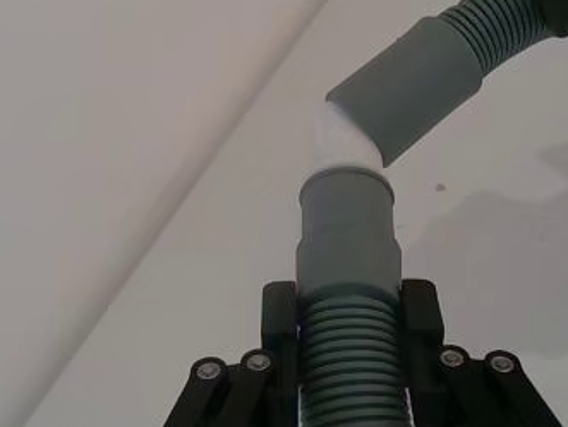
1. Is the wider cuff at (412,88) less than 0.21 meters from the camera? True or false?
true
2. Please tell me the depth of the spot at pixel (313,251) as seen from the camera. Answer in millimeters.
149 millimeters
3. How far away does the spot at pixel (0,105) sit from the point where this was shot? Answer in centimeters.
32.6 centimeters
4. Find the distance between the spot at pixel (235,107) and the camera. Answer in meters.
0.433 meters
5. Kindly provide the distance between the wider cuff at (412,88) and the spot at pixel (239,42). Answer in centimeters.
30.7 centimeters
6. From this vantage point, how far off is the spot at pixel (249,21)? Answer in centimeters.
46.3 centimeters
